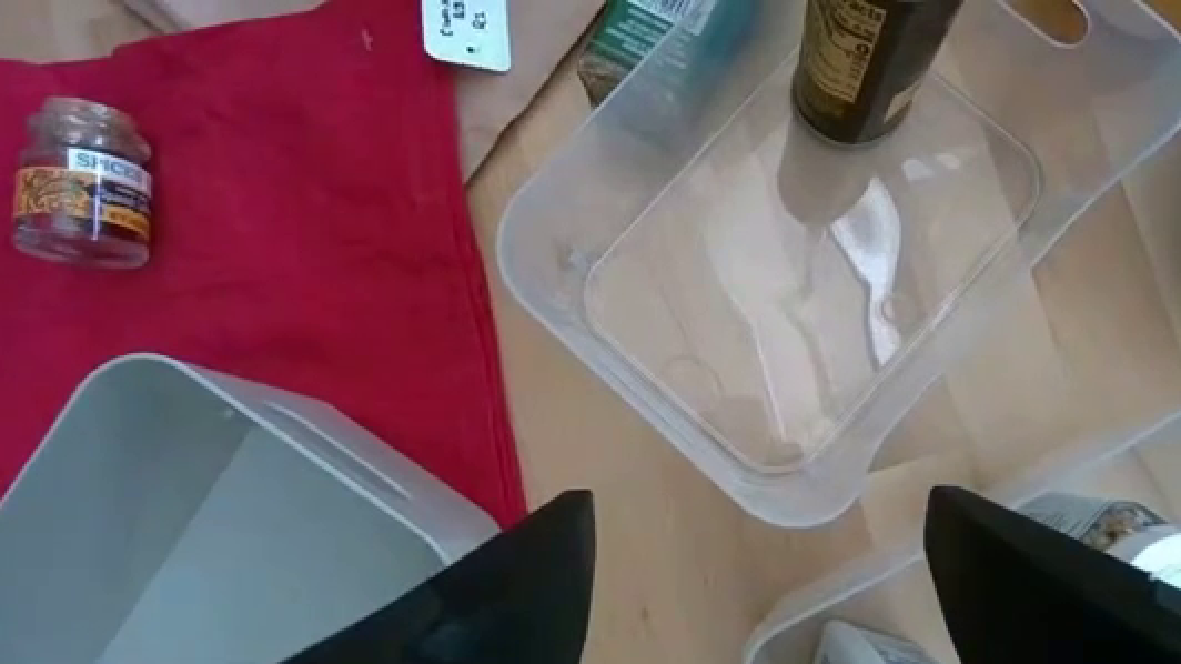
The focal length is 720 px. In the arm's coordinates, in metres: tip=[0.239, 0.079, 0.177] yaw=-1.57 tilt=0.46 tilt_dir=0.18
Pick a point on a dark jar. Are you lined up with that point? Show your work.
Dark jar: pixel (871, 56)
Where the gripper would land: (759, 493)
Offset right in the picture: about 0.037 m
Offset up in the picture: about 0.139 m
Picture right, in the arm's axes = (cos(yaw), sin(yaw)) = (cos(-1.57), sin(-1.57)) = (0.001, -1.000)
Picture up, in the arm's axes = (-sin(yaw), cos(yaw)) = (1.000, 0.001)
Move = offset right * picture right + offset up * picture up = 0.037 * (0.001, -1.000) + 0.139 * (1.000, 0.001) = (0.139, -0.037) m
Target = tip + move = (0.239, 0.079) + (0.139, -0.037) = (0.378, 0.042) m
Length of the move = sqrt(0.139^2 + (-0.037)^2) = 0.144 m
Lined up (within 0.02 m)? 0.144 >= 0.02, so no
